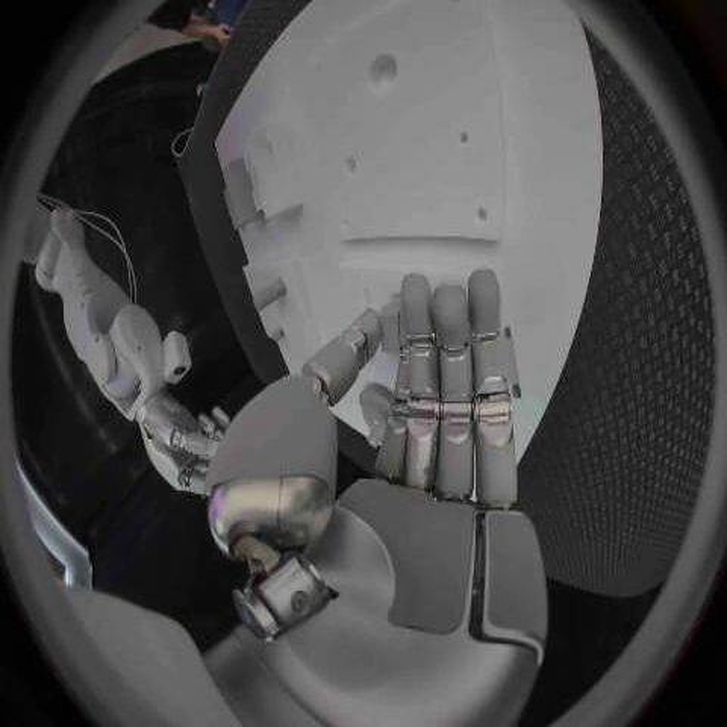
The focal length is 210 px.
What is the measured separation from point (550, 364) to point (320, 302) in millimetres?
197

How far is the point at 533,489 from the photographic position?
14.6cm

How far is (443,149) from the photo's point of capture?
0.075 metres

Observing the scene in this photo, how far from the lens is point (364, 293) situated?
153mm

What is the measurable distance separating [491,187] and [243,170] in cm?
22.0

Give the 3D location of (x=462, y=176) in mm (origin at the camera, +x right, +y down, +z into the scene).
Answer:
(46, -72, 77)

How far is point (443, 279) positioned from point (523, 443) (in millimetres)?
121

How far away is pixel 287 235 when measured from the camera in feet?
0.611

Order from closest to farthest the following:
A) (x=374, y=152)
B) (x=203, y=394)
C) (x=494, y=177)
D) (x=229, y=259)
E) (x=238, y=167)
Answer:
(x=494, y=177) → (x=374, y=152) → (x=238, y=167) → (x=229, y=259) → (x=203, y=394)

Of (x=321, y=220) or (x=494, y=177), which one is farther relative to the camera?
(x=321, y=220)

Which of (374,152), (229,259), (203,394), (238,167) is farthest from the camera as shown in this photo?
(203,394)

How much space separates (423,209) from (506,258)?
0.161 ft

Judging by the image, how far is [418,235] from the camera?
106mm

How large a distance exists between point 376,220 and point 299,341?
17.4 cm

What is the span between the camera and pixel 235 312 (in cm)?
47.8

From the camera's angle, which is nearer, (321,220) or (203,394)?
(321,220)

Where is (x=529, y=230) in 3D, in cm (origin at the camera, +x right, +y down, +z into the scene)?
(7.9, -5.1, 7.3)

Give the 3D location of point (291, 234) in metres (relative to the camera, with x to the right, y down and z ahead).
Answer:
(-0.074, -0.102, 0.181)

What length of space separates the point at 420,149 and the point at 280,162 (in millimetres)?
111

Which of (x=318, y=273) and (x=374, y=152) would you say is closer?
(x=374, y=152)

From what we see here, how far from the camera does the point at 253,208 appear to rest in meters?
0.174

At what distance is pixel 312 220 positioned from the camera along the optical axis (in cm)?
15.6

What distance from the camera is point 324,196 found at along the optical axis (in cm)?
13.5
